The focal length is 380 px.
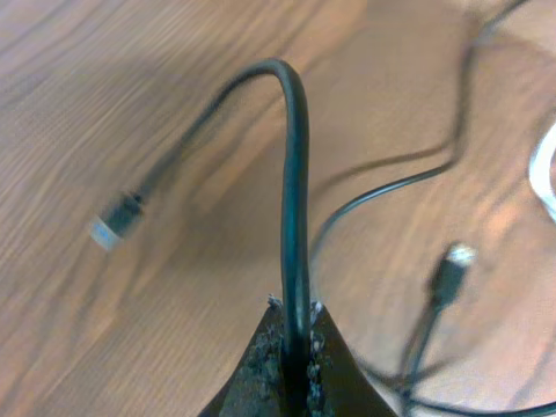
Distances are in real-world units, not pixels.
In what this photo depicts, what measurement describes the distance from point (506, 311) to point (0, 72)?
17.31 inches

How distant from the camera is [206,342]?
0.243 m

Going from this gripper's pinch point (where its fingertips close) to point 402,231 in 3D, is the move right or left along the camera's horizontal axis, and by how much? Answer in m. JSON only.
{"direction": "right", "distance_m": 0.084}

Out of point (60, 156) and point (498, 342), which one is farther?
point (60, 156)

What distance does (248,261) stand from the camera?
25.9 centimetres

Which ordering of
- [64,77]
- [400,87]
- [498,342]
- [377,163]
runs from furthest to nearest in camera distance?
1. [64,77]
2. [400,87]
3. [377,163]
4. [498,342]

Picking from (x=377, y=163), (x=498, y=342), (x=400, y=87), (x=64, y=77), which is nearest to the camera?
(x=498, y=342)

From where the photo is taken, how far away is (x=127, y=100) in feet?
1.020

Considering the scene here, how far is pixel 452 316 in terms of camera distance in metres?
0.237

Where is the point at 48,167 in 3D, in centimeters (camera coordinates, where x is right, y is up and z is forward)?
(-17.8, 3.2, 29.5)

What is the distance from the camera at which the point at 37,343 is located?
25.1 cm

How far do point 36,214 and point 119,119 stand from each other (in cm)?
9.5

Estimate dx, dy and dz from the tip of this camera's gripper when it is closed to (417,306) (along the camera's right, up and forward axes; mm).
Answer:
(88, -29, 146)

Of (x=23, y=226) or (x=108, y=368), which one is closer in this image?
(x=108, y=368)

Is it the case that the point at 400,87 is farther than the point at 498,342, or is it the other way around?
the point at 400,87

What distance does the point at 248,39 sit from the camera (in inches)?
12.73

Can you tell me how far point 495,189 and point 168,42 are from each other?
290mm

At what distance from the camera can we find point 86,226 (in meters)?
0.276

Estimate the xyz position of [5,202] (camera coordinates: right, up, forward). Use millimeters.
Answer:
(-206, 5, 288)

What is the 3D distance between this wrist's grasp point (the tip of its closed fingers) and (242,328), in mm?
158

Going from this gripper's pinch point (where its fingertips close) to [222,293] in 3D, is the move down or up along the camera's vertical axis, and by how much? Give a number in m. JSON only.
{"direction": "down", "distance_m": 0.023}

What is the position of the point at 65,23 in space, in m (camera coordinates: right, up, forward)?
(-0.193, 0.168, 0.345)

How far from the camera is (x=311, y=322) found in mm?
78

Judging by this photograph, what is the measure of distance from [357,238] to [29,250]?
23.4cm

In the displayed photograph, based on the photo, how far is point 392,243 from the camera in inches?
10.06

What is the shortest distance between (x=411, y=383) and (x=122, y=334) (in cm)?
18.7
